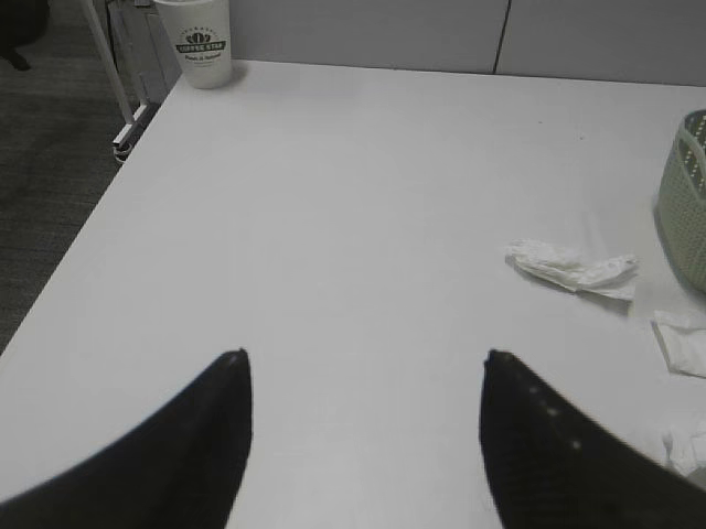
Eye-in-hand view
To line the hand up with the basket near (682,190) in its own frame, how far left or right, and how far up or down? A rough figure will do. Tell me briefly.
You'd move 0.26 m right and 0.04 m down.

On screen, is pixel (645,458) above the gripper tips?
No.

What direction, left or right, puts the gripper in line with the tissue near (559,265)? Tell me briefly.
The answer is right.

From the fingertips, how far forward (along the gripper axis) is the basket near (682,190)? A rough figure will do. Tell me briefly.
Estimated 0.33 m.

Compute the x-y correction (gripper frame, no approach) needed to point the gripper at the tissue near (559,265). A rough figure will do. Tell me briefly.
The gripper should go 0.17 m right and 0.10 m down.

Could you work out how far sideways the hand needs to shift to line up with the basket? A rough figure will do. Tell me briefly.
It's 0.26 m right.

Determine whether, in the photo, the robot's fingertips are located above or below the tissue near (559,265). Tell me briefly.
In the photo, the robot's fingertips are below the tissue near (559,265).

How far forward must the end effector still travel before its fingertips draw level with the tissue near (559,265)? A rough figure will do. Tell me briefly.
About 0.32 m along the axis.

